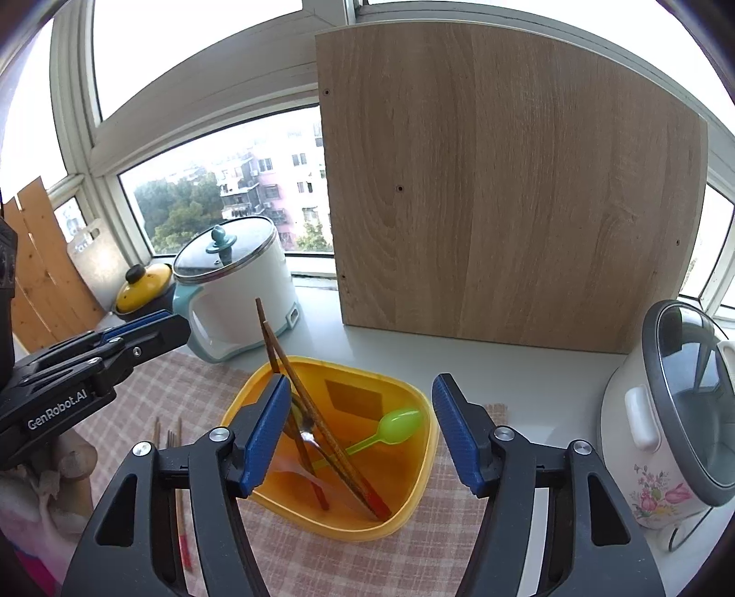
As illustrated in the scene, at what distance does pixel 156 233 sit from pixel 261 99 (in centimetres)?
53.9

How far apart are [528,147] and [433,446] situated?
29.5 centimetres

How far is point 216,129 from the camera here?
0.38 metres

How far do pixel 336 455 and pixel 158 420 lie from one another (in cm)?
31.0

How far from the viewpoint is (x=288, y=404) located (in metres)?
0.11

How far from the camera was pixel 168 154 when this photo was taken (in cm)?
43.8

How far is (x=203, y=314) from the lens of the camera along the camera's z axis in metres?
0.33

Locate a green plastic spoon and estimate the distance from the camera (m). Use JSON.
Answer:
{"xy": [395, 427], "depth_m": 0.191}

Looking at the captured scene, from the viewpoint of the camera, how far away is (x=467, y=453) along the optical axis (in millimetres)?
74

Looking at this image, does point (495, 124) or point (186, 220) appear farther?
point (186, 220)

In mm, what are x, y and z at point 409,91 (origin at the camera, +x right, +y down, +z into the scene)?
(49, -224, 231)

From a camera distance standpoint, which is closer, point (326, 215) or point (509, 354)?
point (509, 354)

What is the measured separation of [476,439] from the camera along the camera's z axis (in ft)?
0.24

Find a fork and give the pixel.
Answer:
(172, 441)

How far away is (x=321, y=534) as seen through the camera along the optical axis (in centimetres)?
12.2

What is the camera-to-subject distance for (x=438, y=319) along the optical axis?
382mm

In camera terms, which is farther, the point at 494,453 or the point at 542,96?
the point at 542,96

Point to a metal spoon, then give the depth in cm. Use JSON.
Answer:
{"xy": [305, 436], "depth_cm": 22.1}

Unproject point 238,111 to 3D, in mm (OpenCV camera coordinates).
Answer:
(-189, -295, 326)

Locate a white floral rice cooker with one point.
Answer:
[666,423]

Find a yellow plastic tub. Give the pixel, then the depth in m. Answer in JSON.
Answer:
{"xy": [413, 496], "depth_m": 0.130}

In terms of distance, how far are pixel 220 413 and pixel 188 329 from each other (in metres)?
0.24

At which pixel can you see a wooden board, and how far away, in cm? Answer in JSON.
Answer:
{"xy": [505, 184], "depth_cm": 25.8}
